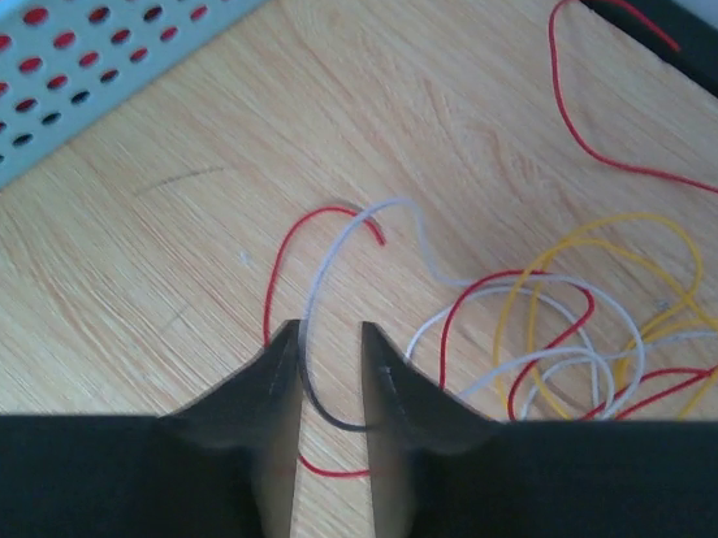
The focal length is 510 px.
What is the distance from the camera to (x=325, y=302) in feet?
0.697

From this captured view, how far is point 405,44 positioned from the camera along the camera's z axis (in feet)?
0.723

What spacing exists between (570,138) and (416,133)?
0.064m

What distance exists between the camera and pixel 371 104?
219 mm

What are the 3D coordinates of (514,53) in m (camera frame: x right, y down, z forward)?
(0.065, -0.092, 0.217)

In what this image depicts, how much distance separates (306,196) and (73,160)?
10.8 cm

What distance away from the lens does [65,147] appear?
0.224 metres

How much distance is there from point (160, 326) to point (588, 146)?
0.195 metres

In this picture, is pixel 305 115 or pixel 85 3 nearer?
pixel 85 3

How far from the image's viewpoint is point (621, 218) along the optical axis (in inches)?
8.24

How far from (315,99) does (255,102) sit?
27mm

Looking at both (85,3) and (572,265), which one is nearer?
(85,3)

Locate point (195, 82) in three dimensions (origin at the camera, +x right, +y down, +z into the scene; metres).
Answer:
(-0.074, -0.084, 0.224)

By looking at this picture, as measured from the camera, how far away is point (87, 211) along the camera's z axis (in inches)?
8.71

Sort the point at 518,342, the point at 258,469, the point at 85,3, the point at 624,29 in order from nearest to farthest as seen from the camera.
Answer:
1. the point at 258,469
2. the point at 85,3
3. the point at 518,342
4. the point at 624,29

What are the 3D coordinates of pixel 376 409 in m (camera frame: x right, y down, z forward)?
(0.002, 0.023, 0.083)

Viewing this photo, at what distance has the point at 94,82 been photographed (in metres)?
0.200

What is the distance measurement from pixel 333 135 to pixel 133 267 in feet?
0.342

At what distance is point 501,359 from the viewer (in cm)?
20.7

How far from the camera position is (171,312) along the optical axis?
215mm

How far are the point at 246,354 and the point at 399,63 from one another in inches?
5.56

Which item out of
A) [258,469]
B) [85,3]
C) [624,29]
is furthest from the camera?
[624,29]

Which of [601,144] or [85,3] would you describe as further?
[601,144]
